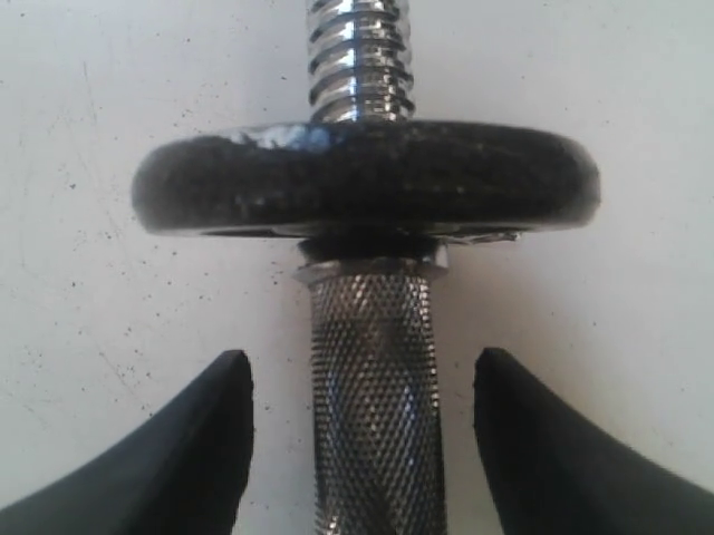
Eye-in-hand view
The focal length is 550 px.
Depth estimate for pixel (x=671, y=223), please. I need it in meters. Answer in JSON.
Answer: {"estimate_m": 0.161}
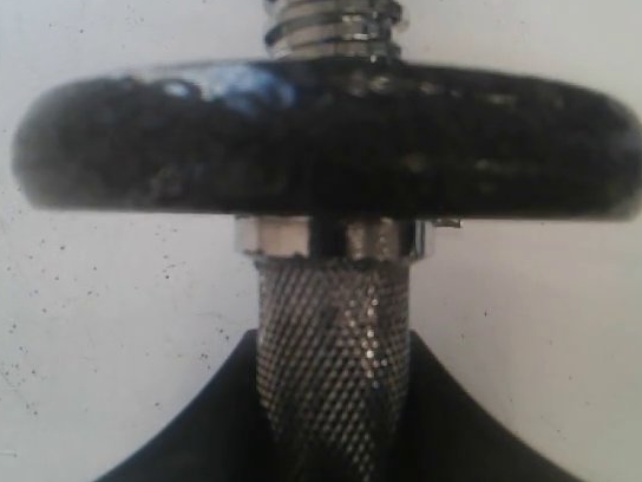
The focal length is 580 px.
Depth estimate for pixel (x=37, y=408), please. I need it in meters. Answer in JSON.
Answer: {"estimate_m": 0.136}
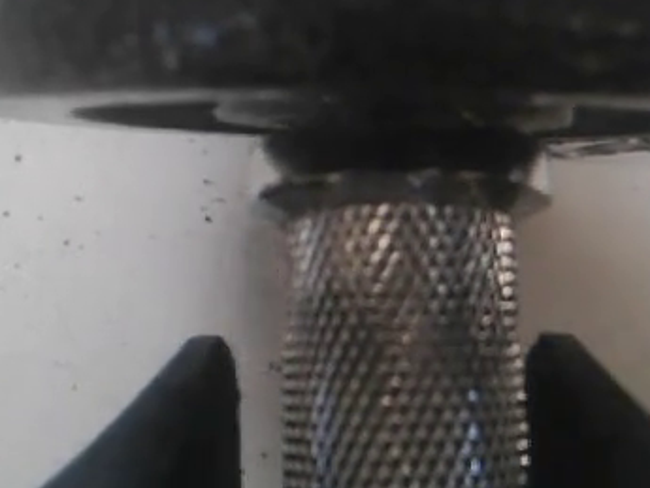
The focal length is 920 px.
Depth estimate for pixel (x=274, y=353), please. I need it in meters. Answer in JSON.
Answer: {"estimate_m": 0.121}
